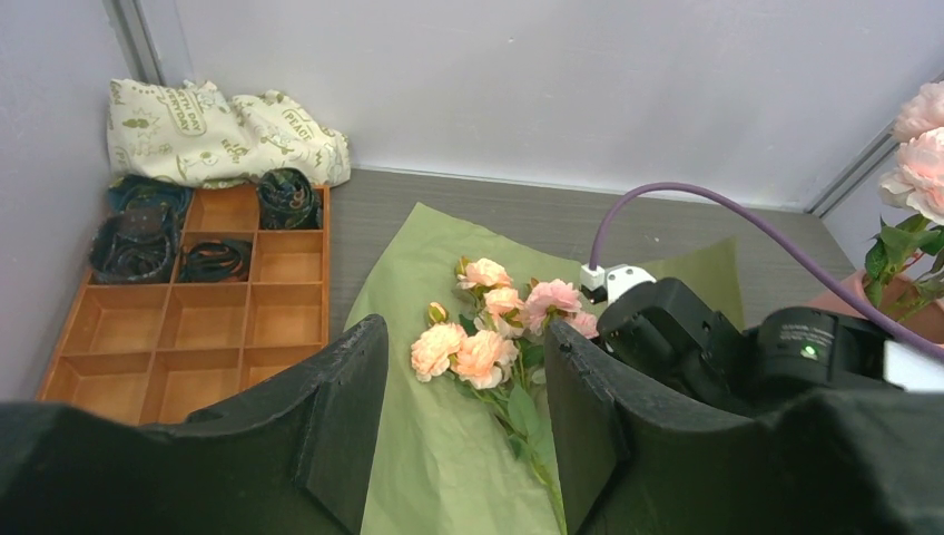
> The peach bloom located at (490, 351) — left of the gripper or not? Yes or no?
no
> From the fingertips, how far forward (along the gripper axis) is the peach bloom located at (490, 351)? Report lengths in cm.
About 19.3 centimeters, forward only.
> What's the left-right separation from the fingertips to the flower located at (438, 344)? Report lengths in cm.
Roughly 3.6 centimeters to the left for the flower located at (438, 344).
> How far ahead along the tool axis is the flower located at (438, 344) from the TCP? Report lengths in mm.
Around 207 millimeters forward.
